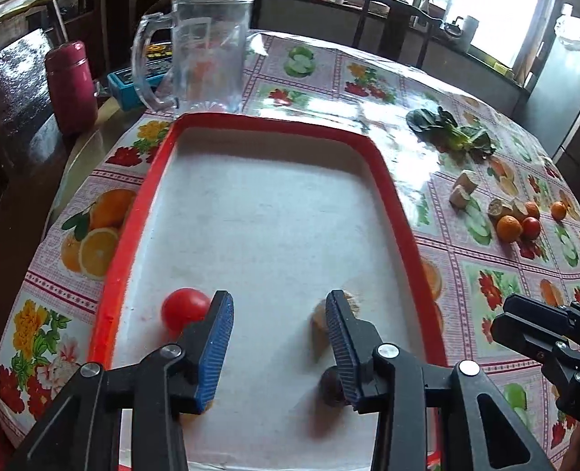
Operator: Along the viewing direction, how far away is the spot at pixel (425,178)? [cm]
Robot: 31.1
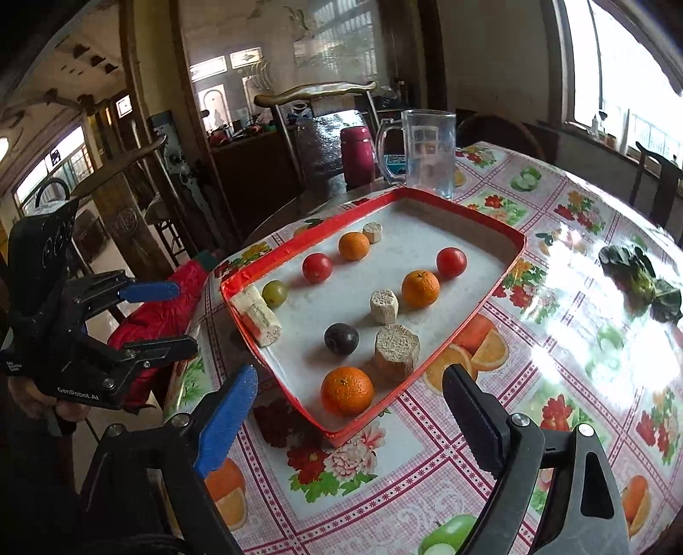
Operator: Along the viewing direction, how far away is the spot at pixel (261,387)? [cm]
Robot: 20.1
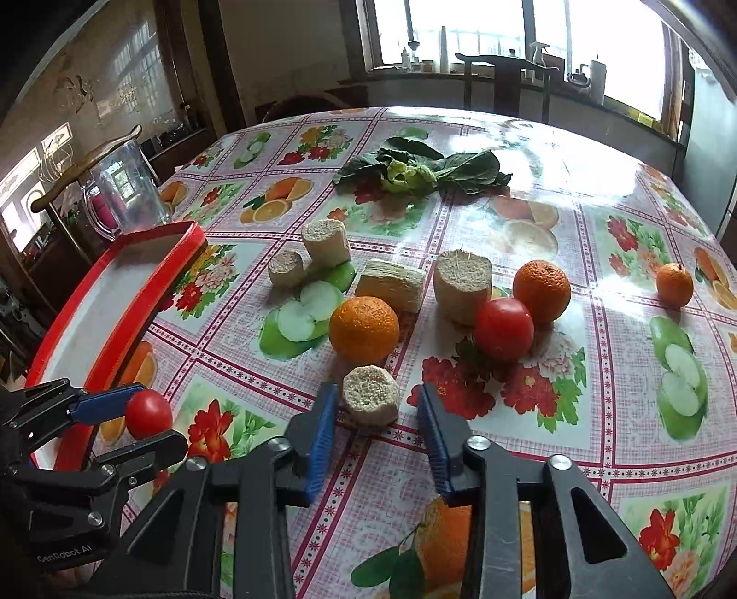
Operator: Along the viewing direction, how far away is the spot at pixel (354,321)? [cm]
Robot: 12.8
